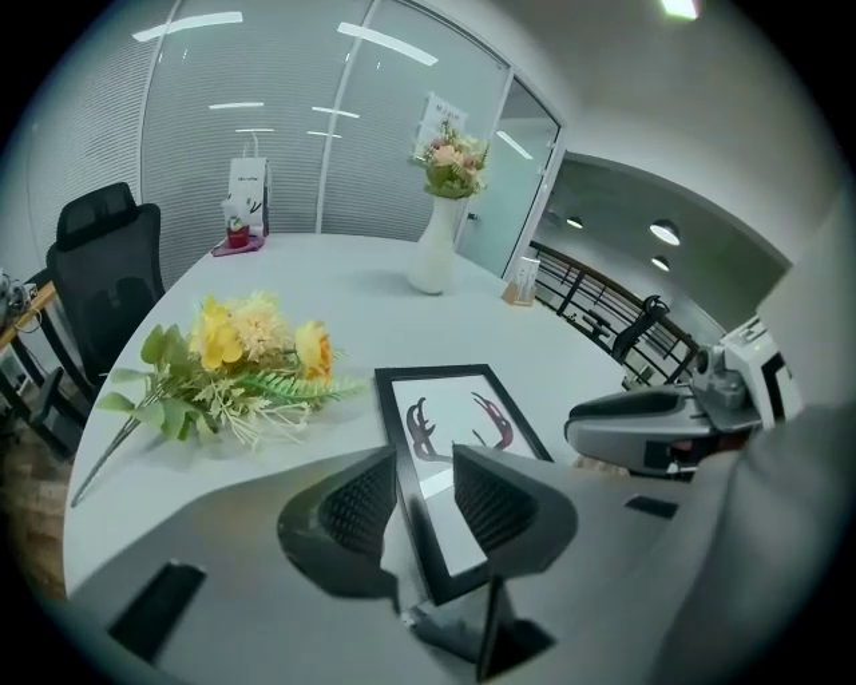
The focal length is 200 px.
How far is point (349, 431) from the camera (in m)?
0.165
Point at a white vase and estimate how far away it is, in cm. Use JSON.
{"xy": [430, 274], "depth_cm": 41.7}
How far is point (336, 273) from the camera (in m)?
0.431
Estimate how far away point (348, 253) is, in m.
0.578
